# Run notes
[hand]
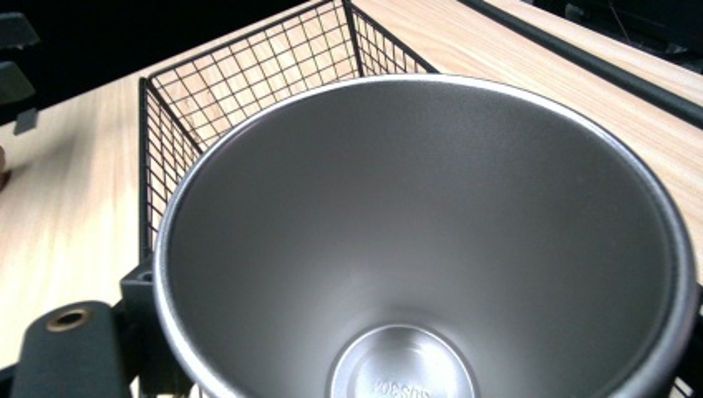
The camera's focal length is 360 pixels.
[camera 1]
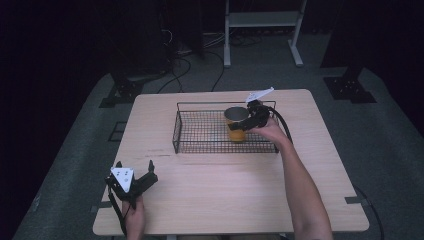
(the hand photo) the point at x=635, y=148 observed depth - 22 cm
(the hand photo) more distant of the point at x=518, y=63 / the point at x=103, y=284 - The point at x=518, y=63
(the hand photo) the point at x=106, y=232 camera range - 26 cm
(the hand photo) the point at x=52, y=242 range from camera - 27 cm
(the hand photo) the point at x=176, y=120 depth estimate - 26 cm
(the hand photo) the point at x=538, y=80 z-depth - 27 cm
